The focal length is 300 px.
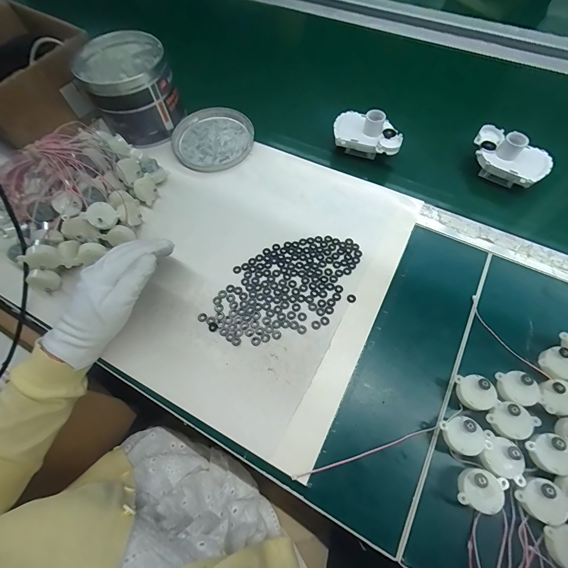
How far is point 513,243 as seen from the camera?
0.385 meters

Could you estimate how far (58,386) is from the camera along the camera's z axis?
30.4cm

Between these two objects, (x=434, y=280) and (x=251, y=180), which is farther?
(x=251, y=180)

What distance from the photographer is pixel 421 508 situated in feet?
0.900

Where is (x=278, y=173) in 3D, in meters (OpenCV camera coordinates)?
(-0.008, -0.167, 0.449)

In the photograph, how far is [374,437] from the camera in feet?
0.986

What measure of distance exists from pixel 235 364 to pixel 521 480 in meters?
0.280

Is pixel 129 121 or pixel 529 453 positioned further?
pixel 129 121

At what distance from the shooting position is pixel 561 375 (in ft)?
0.956

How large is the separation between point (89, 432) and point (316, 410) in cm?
30.3

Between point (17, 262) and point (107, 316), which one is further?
point (17, 262)

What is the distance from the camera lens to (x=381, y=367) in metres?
0.326

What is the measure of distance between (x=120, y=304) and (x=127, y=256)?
0.180 feet

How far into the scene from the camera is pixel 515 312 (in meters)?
0.347

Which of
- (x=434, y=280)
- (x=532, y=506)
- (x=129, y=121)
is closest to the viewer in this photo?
(x=532, y=506)

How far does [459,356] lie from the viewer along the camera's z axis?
0.327 meters

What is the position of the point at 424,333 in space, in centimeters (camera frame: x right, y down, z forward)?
(16.1, 5.6, 34.1)

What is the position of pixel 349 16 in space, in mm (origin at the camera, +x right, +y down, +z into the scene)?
(144, -585, 651)

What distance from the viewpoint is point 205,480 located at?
413 mm

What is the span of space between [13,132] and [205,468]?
0.606m

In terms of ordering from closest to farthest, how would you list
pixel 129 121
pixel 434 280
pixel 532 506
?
pixel 532 506 → pixel 434 280 → pixel 129 121

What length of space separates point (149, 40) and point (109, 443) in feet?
1.894
